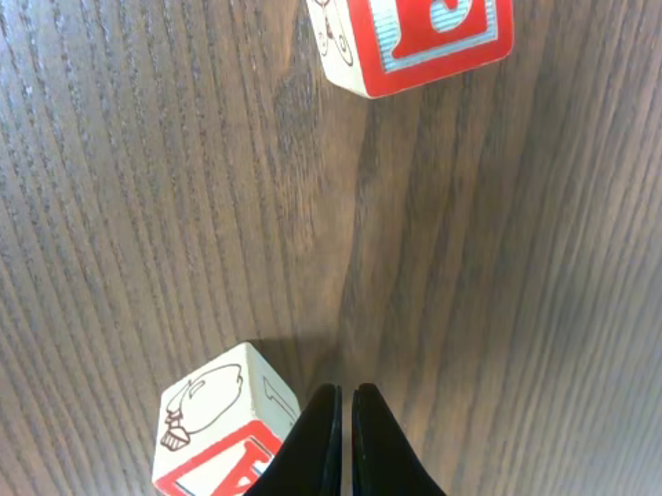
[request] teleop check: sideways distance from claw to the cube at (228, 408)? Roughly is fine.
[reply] left 0.03 metres
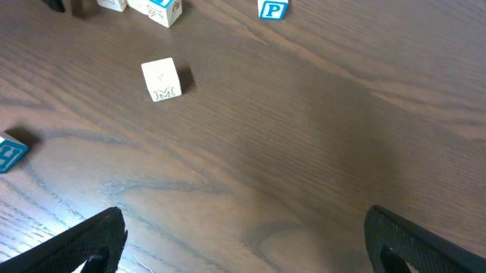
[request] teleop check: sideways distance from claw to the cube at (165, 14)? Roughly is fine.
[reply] left 0.08 metres
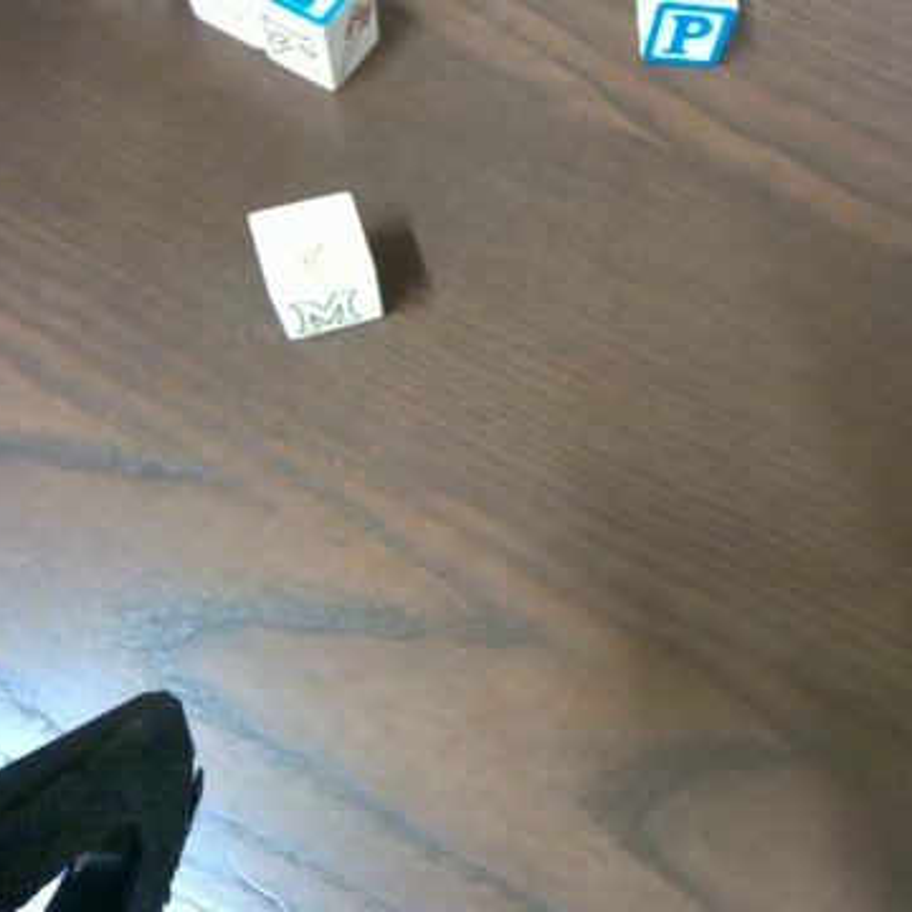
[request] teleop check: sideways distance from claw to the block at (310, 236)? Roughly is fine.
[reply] left 0.08 metres
